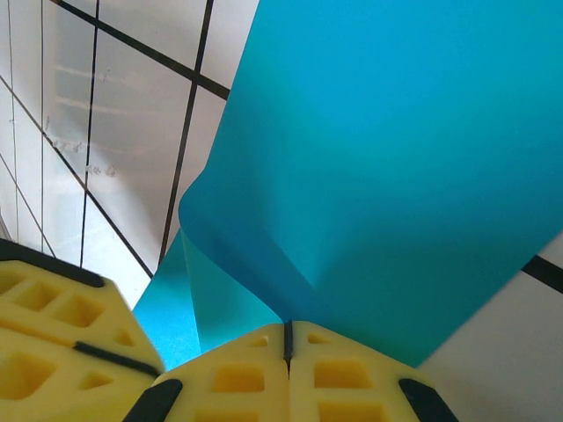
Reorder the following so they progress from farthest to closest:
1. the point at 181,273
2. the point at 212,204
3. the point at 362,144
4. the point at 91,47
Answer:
the point at 91,47, the point at 181,273, the point at 212,204, the point at 362,144

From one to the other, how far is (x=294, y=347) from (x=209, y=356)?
0.018 m

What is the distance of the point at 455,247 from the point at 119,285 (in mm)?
194

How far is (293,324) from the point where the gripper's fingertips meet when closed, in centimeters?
0.9

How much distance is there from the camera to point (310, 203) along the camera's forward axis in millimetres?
98

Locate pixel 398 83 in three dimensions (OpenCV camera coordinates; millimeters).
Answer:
(26, -30, 78)

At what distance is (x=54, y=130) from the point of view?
257 millimetres

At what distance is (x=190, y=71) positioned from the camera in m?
0.131

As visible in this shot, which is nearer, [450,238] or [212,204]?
[450,238]

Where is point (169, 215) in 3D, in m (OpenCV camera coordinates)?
(-0.050, 0.000, 0.156)

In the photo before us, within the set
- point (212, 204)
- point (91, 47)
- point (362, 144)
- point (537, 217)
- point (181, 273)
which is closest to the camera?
point (537, 217)

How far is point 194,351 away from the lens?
14.4 cm

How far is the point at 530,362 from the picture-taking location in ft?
0.221

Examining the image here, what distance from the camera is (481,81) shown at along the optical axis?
67 mm

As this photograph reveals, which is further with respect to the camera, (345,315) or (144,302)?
(144,302)

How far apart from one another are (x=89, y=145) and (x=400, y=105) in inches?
7.86

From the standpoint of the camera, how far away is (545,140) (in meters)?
0.061

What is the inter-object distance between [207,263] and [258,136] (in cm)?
4.9

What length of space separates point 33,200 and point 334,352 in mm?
365

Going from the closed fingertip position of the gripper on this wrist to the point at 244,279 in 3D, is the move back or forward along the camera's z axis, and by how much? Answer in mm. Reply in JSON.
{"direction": "forward", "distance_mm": 23}

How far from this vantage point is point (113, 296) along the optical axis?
0.101m

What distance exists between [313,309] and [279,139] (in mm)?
51

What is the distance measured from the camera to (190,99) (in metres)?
0.133

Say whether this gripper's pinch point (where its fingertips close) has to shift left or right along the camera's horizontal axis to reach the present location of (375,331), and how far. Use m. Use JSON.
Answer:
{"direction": "right", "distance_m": 0.022}

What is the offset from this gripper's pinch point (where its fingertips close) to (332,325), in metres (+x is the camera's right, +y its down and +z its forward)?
(0.012, -0.003, 0.005)

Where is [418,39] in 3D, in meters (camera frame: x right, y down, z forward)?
(0.029, -0.037, 0.073)

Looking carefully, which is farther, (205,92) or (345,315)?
(205,92)
